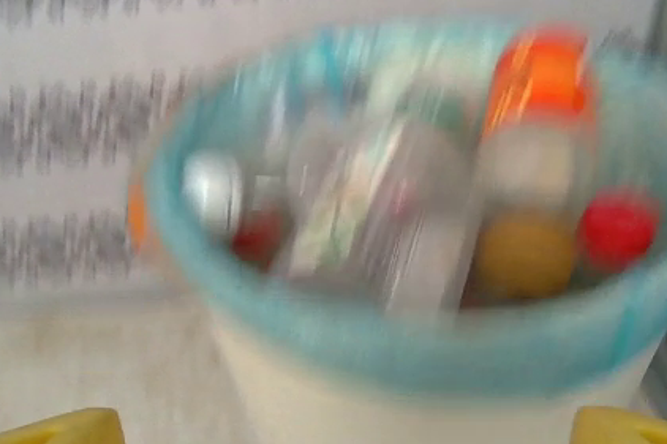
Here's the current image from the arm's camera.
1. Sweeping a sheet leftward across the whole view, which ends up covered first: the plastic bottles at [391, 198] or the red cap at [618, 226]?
the red cap
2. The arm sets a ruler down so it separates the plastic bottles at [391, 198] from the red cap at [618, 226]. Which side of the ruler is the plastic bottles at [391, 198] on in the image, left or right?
left
